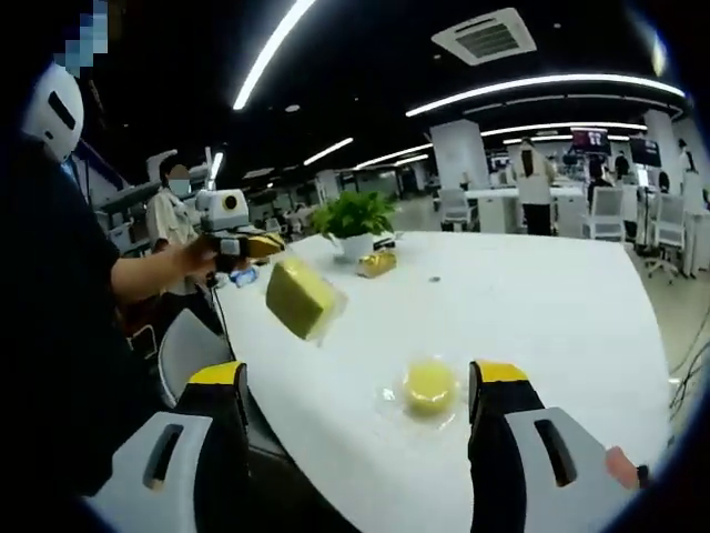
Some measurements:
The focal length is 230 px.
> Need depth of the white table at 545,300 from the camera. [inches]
16.7 in.
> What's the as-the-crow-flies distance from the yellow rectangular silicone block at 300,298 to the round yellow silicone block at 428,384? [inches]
8.4 in.
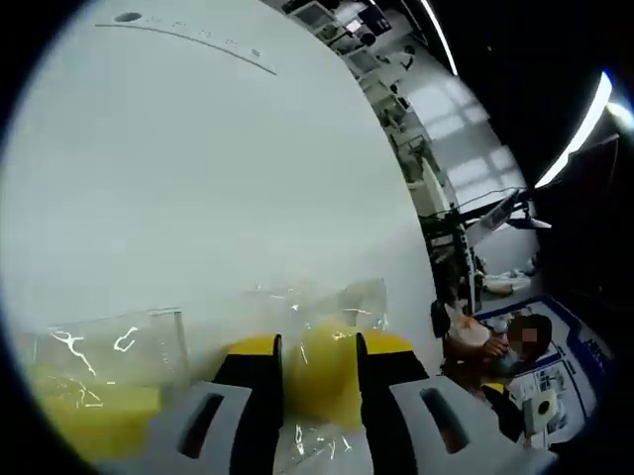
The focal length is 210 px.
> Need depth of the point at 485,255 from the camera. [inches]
126.3 in.
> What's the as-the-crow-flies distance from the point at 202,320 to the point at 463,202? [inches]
181.2 in.
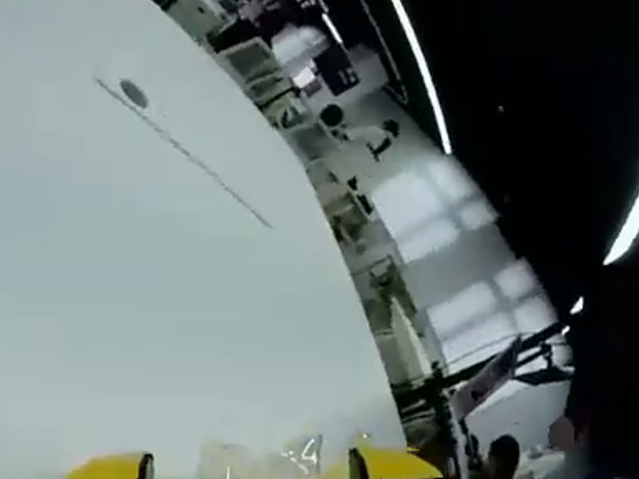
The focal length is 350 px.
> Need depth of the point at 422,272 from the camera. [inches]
192.8 in.
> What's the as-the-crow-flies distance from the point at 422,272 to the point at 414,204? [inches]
44.4 in.
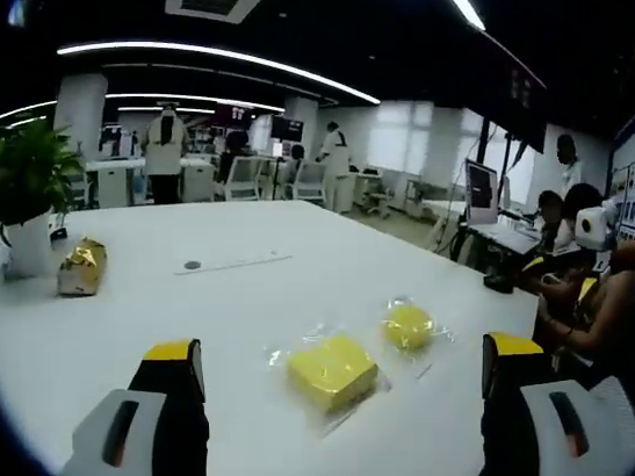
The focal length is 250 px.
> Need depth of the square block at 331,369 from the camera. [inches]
9.7 in.
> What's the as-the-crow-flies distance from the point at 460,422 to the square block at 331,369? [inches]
7.0 in.
